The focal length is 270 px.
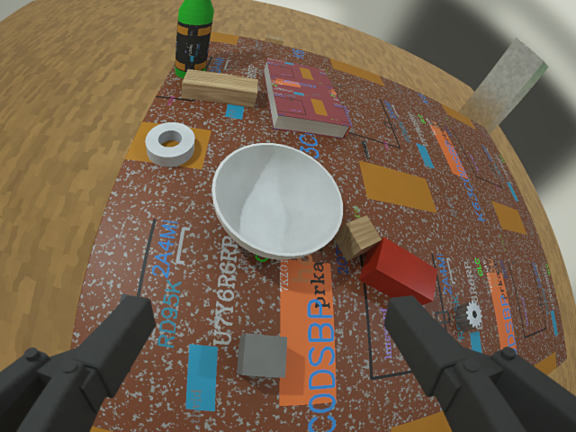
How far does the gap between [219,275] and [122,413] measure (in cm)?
17.6

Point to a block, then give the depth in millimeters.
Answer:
(262, 355), 213 millimeters

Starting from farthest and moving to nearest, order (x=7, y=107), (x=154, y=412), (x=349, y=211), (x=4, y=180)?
(x=7, y=107), (x=4, y=180), (x=349, y=211), (x=154, y=412)

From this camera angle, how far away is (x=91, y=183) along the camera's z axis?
3.973 ft

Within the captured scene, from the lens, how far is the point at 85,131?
4.434 ft

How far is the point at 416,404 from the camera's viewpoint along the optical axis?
0.839ft

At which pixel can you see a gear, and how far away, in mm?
(468, 316), 316 mm

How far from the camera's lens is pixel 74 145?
50.47 inches

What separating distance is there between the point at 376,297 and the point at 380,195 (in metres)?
0.163

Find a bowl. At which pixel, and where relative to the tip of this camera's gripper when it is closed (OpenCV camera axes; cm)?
[276, 201], offset (-0.8, -5.4, 25.1)

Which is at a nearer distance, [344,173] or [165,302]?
[165,302]

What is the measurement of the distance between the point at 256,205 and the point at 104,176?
1.349 metres

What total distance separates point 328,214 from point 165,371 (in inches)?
9.52

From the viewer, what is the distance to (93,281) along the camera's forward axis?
227mm

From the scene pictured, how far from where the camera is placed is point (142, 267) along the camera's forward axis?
25.3 centimetres

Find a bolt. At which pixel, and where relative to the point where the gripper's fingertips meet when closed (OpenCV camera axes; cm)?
(365,148), offset (13.9, -14.9, 35.8)

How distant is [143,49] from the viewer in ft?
6.416

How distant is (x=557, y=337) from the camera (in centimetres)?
39.6

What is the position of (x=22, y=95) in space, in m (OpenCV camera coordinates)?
(-2.148, -0.989, 1.319)

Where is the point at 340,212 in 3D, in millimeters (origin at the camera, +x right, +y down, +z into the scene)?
(57, -3, 294)

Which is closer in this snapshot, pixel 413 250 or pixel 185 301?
pixel 185 301

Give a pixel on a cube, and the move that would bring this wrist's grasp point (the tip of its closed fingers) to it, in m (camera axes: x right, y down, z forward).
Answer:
[356, 238], offset (0.085, -0.010, 0.218)
